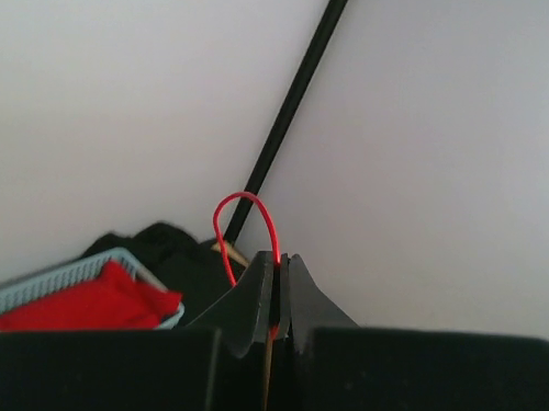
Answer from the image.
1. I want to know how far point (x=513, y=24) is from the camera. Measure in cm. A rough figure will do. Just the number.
78
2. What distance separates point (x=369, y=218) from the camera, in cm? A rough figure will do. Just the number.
101
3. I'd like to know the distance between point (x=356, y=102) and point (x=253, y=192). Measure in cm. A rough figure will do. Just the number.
38
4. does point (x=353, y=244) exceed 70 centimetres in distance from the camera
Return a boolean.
true
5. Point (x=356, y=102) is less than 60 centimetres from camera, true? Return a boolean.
false
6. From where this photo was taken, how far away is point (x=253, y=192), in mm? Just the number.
1199
